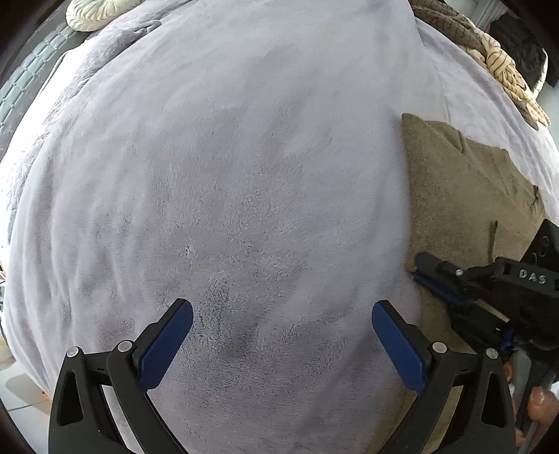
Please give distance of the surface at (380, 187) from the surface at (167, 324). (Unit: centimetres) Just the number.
19.5

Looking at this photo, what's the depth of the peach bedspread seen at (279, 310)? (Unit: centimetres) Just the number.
no peach bedspread in this image

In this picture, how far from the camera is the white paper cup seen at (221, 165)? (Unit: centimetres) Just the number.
no white paper cup in this image

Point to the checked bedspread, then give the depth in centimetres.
not visible

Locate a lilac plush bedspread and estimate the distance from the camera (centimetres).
(245, 196), 16.9 centimeters

